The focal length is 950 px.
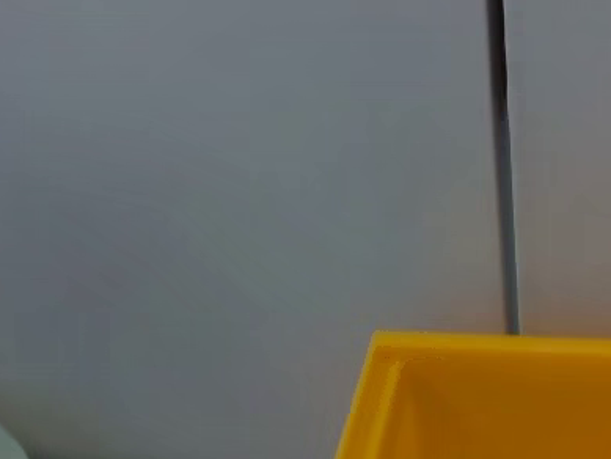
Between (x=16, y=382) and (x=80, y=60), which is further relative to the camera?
(x=16, y=382)

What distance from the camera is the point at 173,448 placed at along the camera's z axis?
427 mm

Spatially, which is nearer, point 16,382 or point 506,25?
point 506,25

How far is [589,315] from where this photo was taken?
0.322 metres

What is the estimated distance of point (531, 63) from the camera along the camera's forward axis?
28.2 centimetres

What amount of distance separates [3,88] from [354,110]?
13.1cm

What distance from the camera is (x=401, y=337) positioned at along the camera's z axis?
0.323 metres

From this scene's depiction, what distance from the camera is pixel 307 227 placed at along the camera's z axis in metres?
0.338

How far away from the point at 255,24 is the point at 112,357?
0.172 m

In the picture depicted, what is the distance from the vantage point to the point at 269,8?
0.983 ft

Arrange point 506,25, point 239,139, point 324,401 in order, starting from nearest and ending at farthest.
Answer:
point 506,25
point 239,139
point 324,401

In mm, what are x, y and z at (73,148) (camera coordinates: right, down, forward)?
(-85, -29, 357)

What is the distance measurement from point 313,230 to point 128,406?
0.141 m

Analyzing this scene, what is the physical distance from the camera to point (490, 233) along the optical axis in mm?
314

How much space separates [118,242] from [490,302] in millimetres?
146

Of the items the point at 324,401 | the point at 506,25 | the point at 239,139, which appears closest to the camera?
the point at 506,25

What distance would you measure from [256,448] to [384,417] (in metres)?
0.117

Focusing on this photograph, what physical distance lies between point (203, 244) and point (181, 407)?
0.296 ft

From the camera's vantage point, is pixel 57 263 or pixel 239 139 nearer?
pixel 239 139

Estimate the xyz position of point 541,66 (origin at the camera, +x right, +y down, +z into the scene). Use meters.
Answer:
(0.069, -0.048, 0.281)

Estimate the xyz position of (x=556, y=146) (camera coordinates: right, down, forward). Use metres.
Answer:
(0.078, -0.026, 0.293)

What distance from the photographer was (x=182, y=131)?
13.16 inches

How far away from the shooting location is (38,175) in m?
0.370
